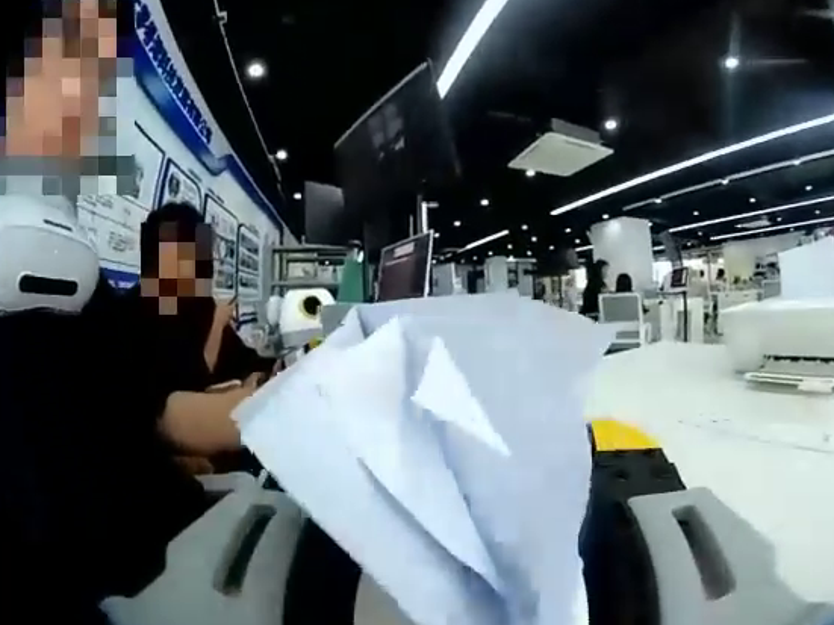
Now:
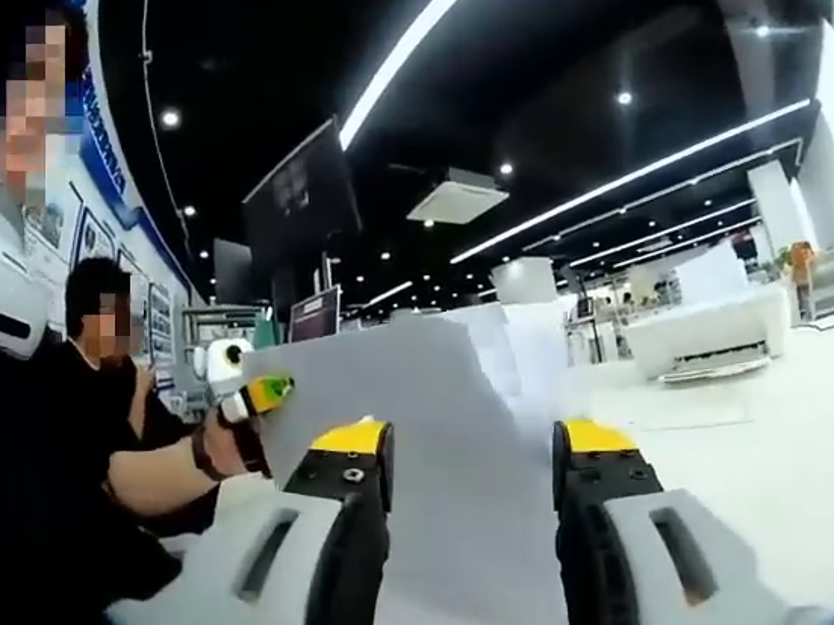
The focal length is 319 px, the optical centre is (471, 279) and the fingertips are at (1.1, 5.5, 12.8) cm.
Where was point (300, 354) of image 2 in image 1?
[374, 315]
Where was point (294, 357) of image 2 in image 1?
[367, 318]
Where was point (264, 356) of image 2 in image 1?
[340, 312]
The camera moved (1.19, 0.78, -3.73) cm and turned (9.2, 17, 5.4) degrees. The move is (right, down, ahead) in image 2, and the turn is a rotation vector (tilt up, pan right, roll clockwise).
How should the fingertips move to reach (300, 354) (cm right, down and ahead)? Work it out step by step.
Same point in image 1: (374, 315)
Lens distortion: too large to triangulate
Depth by eye: about 20.8 cm
Right of the camera: about -12.7 cm
Down from the camera: about 5.6 cm
From the fingertips = (right, down, depth) - fingertips = (-12.7, 5.6, 20.8) - (1.1, 5.5, 12.8) = (-13.8, 0.1, 8.0) cm
If I closed now, would that point be between the fingertips? no
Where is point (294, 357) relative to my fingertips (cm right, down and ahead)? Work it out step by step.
Same point in image 1: (367, 318)
Lens distortion: too large to triangulate
Depth by eye: about 21.2 cm
Right of the camera: about -13.6 cm
Down from the camera: about 6.0 cm
From the fingertips = (right, down, depth) - fingertips = (-13.6, 6.0, 21.2) - (1.1, 5.5, 12.8) = (-14.7, 0.5, 8.4) cm
If I closed now, would that point be between the fingertips? no
